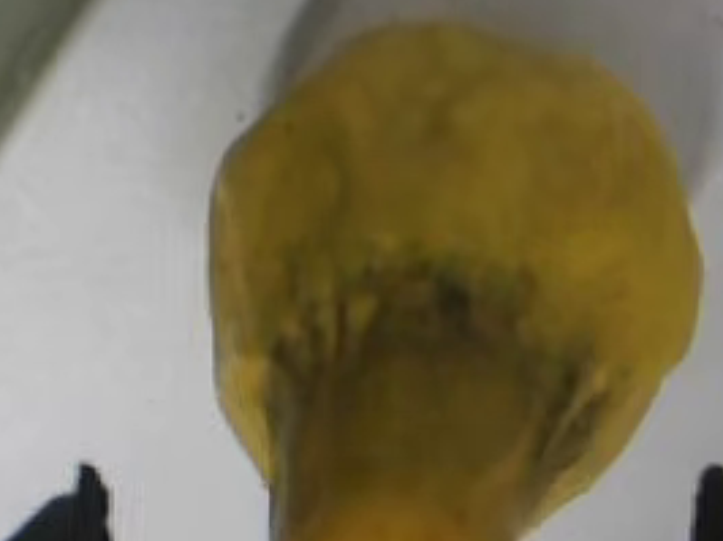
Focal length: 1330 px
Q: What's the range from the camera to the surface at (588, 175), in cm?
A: about 15.8 centimetres
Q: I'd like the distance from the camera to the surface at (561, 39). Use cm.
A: about 20.2 centimetres
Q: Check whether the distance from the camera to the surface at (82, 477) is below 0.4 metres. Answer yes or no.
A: yes
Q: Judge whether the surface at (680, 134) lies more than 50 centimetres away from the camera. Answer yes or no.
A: no
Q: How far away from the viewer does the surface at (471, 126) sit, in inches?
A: about 6.2 inches
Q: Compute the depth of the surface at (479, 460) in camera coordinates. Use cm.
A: about 13.9 centimetres
